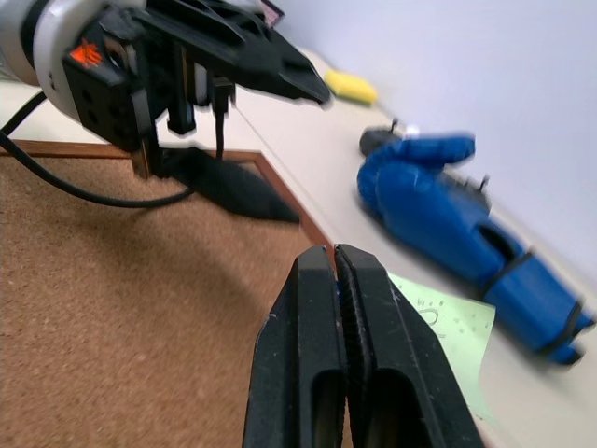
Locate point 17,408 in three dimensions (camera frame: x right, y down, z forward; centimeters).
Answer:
(-11.4, 7.6, 14.9)

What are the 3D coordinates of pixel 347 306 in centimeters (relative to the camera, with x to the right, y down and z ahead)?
(1.1, 1.6, 7.3)

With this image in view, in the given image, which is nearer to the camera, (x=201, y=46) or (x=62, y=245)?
(x=201, y=46)

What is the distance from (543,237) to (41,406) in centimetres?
70.0

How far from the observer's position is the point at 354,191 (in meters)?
0.468

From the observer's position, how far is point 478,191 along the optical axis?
0.512 m

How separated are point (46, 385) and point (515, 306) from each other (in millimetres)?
367

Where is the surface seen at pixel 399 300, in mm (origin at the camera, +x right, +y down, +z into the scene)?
(21, 15, 75)

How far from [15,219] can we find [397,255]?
1.096 ft

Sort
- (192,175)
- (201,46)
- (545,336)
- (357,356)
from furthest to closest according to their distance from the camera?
(545,336) > (192,175) > (201,46) > (357,356)

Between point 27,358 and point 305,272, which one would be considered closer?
point 305,272

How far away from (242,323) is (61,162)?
18.0cm

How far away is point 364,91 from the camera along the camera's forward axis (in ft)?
2.367

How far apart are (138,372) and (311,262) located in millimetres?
142

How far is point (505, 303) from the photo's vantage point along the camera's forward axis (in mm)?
347

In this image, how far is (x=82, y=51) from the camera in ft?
0.500

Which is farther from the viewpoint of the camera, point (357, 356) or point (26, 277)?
point (26, 277)

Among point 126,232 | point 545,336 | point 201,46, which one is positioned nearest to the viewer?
point 201,46

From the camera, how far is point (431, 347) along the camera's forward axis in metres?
0.065

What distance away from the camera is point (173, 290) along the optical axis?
0.224 m

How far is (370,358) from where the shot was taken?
0.061m

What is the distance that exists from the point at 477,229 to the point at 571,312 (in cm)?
11.5

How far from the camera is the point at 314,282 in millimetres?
74
